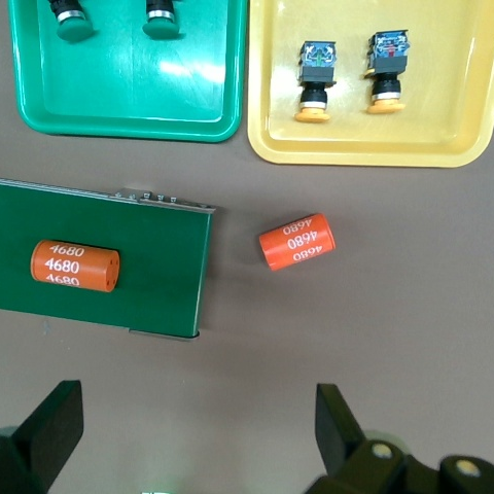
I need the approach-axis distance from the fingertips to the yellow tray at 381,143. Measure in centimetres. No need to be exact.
31

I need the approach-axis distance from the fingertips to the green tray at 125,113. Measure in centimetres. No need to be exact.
32

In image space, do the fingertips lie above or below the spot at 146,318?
below

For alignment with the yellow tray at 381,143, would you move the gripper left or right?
right

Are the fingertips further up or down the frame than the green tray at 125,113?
down

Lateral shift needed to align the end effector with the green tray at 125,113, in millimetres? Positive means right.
-108

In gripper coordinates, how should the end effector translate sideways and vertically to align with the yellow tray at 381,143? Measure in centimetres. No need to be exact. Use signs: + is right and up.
19, 15

